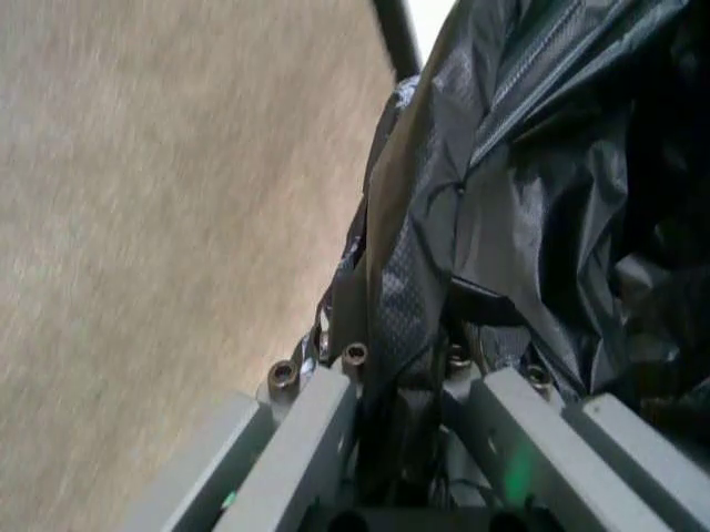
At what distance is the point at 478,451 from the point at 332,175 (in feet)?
1.510

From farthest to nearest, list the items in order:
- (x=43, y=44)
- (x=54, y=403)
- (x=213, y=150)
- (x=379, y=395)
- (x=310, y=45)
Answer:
(x=310, y=45) → (x=213, y=150) → (x=54, y=403) → (x=43, y=44) → (x=379, y=395)

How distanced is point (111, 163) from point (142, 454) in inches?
9.06

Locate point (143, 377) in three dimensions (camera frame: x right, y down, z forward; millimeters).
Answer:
(-218, 84, 369)

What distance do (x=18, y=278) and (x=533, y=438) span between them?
1.207ft

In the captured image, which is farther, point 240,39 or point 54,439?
point 240,39

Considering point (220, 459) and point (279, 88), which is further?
point (279, 88)

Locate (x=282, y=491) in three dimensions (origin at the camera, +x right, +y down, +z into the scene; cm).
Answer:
(-1.2, 2.8, 6.1)

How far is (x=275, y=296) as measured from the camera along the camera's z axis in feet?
1.590

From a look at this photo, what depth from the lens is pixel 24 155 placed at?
0.271 m

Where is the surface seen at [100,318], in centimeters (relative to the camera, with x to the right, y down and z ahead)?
(-23.5, 3.4, 32.9)

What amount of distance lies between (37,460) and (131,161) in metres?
0.213

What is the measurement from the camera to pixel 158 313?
0.368 meters

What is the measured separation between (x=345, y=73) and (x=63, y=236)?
14.27 inches

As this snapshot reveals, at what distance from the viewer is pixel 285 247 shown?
48.2 centimetres

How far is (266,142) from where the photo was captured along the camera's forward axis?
43.1 centimetres

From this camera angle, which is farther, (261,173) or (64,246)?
(261,173)

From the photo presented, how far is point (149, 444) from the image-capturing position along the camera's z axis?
1.266 feet

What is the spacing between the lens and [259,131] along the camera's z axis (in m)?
0.421

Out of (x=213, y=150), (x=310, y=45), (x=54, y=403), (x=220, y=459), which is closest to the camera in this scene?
(x=220, y=459)

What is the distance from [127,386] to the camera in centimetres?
35.8

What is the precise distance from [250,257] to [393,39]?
324 mm

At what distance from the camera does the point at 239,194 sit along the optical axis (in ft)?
1.362
